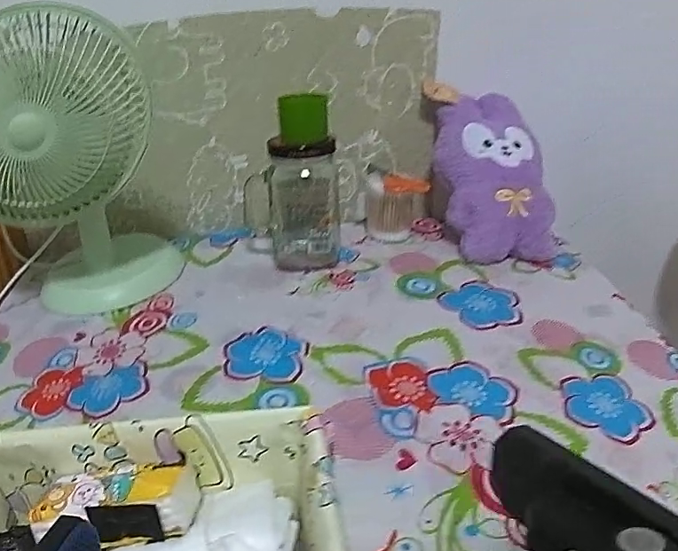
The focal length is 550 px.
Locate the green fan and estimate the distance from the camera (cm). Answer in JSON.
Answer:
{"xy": [49, 137], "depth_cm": 41.2}

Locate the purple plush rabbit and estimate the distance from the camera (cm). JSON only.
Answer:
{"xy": [497, 182], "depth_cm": 60.8}

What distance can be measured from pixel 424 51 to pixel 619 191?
377mm

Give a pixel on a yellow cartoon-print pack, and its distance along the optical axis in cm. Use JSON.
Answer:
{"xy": [102, 488], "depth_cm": 20.9}

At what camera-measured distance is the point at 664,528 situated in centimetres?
6.3

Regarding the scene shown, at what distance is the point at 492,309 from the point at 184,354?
298 mm

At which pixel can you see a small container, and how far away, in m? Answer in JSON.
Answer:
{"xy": [395, 204], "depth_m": 0.649}

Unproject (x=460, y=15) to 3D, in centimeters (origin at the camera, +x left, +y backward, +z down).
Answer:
(-15.4, -63.6, -33.9)

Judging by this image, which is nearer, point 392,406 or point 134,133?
point 392,406

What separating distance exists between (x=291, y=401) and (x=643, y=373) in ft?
1.026

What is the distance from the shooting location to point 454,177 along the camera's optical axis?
0.635 m

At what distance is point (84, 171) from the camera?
448 mm

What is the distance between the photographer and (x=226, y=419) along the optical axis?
0.813 feet

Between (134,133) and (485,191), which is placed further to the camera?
(485,191)

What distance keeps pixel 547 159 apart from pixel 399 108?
0.229 m

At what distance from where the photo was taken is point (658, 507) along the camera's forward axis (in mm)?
68

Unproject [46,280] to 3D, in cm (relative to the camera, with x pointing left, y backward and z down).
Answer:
(33.8, -57.2, -0.4)

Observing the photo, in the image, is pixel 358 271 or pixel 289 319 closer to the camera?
pixel 289 319

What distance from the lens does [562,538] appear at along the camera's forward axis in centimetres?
7.2

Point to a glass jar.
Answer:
(306, 208)

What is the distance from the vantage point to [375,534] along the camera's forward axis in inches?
11.72

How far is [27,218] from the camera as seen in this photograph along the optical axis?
459 mm
